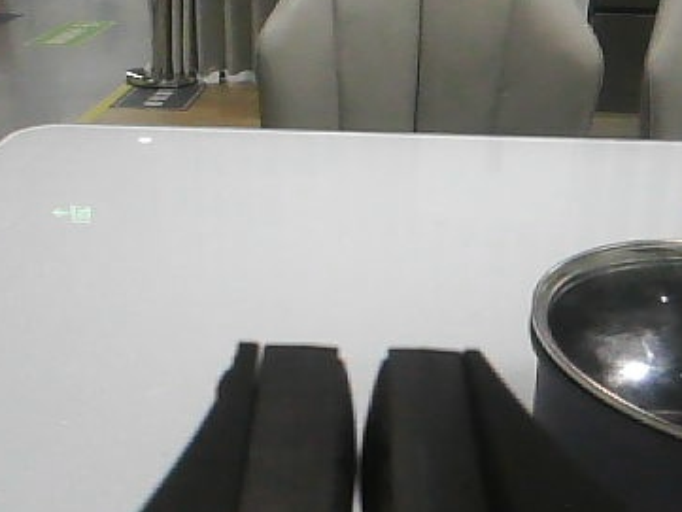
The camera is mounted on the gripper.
which is deeper pixel (216,346) or pixel (588,288)
Pixel (216,346)
Pixel (395,376) — depth? Use centimeters.
10.8 cm
Determine whether pixel (482,361) is positioned farther from the camera than pixel (301,324). Reply YES or NO.
NO
Can you tell how far pixel (225,341) is from the camera? Use centimeters.
53.4 cm
the camera and pixel (531,19) more than 260 cm apart? Reply YES or NO.
NO
